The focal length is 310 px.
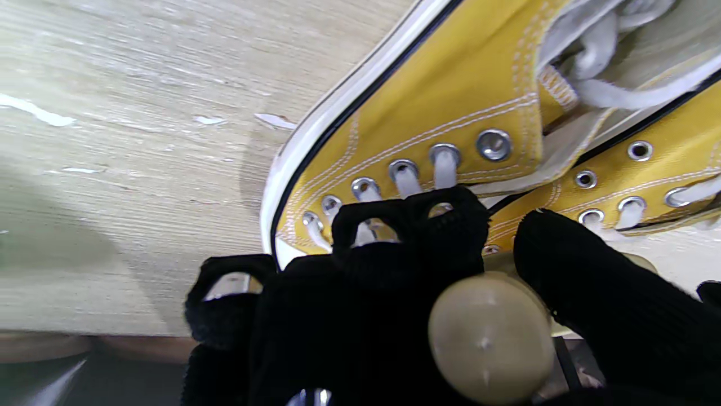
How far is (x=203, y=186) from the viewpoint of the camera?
18.4 cm

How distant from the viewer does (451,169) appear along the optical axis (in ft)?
0.350

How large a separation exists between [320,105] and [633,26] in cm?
10.9

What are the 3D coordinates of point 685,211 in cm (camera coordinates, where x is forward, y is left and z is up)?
(13.9, -14.6, -0.5)

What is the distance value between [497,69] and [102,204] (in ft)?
0.751

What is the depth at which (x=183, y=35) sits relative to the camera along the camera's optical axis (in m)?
0.118

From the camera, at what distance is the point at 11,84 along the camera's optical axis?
0.126 m

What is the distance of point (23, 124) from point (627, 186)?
0.283m

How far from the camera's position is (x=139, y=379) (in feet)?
1.207

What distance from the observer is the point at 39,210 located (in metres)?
0.187

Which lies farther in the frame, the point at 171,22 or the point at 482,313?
the point at 171,22

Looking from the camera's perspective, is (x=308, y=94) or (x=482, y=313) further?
(x=308, y=94)

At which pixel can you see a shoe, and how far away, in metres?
[428,129], 0.102 metres

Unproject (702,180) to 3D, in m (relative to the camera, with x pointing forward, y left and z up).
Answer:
(0.129, -0.143, 0.008)

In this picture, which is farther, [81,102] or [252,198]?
[252,198]

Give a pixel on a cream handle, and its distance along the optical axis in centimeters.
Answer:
[489, 336], 7.4 centimeters

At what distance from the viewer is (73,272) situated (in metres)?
0.245

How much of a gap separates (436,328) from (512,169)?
55mm

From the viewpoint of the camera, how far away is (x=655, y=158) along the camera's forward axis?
0.426 ft
